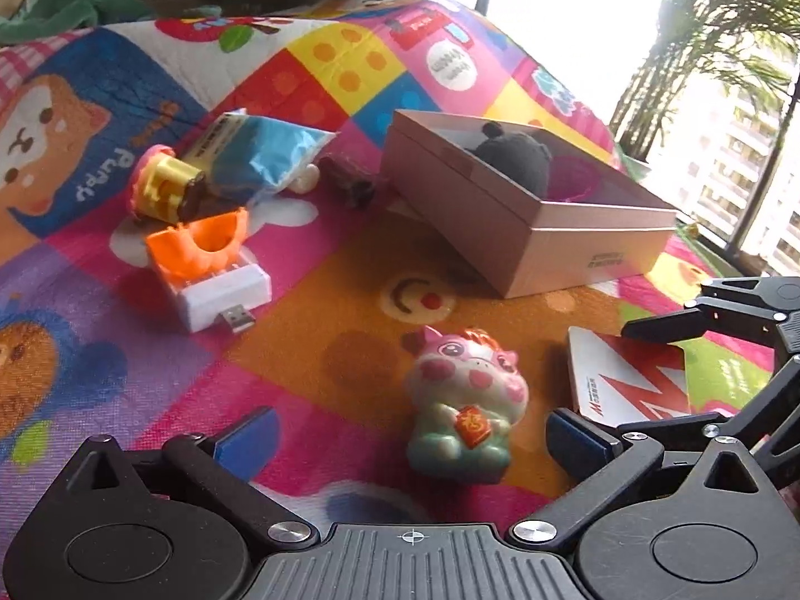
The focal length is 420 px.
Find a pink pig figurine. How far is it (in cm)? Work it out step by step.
Pixel: (464, 405)
Opposite edges: (413, 406), (528, 403)
Size in pixels = sqrt((528 - 413)^2 + (406 - 403)^2) = 115 px
Actual size ≈ 4.4 cm
Depth = focal length * actual size / size in pixels = 420 * 4.4 / 115 = 16.1 cm
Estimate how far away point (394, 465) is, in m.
0.16
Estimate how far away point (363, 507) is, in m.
0.14
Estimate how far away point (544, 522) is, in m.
0.06
